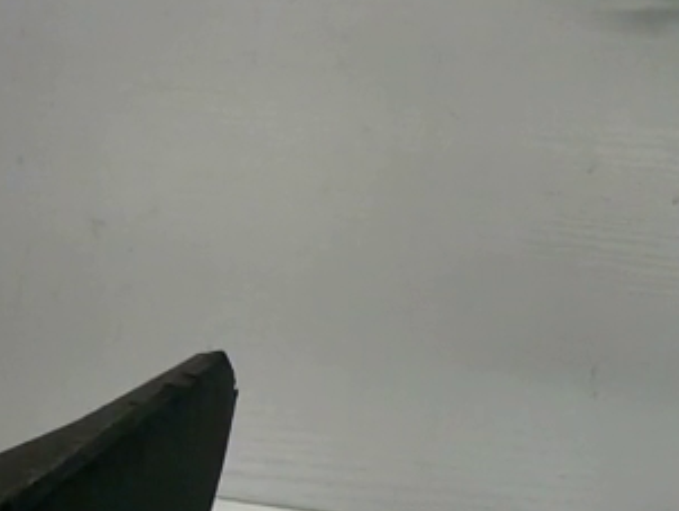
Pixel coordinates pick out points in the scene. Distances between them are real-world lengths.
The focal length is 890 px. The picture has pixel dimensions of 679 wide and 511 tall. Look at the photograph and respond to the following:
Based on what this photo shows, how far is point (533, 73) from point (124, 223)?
202 millimetres

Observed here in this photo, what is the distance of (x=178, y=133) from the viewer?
0.432m

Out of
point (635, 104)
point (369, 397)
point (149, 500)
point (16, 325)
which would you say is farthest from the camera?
point (16, 325)

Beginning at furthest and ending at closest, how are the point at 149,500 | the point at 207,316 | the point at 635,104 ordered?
1. the point at 207,316
2. the point at 635,104
3. the point at 149,500

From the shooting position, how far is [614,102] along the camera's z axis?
36.2cm

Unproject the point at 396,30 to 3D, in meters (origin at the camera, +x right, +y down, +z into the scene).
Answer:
(0.026, -0.102, 0.400)

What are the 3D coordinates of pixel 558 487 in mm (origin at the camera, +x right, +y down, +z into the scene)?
(89, 95, 354)

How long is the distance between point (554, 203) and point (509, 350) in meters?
0.065

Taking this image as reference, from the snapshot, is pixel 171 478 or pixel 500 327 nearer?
pixel 171 478

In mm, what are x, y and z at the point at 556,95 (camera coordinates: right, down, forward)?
(93, -69, 371)

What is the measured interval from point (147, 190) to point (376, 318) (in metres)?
0.128

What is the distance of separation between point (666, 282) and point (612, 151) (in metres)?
0.060

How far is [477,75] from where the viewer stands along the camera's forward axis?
15.14 inches

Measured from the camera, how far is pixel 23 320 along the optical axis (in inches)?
17.67

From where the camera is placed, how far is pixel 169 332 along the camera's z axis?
422 millimetres

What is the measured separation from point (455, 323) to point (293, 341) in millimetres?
73

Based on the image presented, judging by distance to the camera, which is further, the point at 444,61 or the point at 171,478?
the point at 444,61

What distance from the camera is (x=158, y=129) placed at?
1.429 ft

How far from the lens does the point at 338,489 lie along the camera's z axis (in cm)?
38.7

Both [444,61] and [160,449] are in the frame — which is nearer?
[160,449]

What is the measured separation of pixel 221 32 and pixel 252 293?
12.5 centimetres

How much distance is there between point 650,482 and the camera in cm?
34.1

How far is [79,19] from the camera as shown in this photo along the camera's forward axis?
0.457 m
